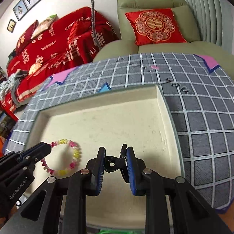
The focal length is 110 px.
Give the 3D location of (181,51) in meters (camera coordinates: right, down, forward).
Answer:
(0.388, -0.397, 0.503)

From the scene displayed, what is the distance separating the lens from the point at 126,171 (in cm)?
10.4

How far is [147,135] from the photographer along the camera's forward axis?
0.166 meters

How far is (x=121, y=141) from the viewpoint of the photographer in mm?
170

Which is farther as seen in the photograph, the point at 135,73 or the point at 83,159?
the point at 135,73

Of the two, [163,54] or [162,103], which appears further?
[163,54]

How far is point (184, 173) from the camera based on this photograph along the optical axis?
0.093m

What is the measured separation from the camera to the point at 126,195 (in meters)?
0.119

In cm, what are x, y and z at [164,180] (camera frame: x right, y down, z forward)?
(3.5, 4.5, 6.6)

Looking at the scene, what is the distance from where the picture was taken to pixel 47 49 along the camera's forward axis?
116.1cm

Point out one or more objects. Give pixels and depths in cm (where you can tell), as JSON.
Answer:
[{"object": "green armchair", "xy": [172, 47], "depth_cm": 55.5}, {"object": "grey checked tablecloth", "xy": [217, 129]}, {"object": "small black clip", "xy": [112, 162], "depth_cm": 10.9}, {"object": "cream tray", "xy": [161, 94], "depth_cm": 16.5}, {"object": "red cushion", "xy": [154, 26]}]

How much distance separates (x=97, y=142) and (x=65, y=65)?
0.842 m

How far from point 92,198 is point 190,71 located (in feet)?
1.164

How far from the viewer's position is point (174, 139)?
12.2 centimetres

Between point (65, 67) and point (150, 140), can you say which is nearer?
point (150, 140)

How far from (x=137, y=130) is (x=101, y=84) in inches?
6.39

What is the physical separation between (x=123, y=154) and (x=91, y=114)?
127 millimetres

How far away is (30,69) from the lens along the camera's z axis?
48.06 inches
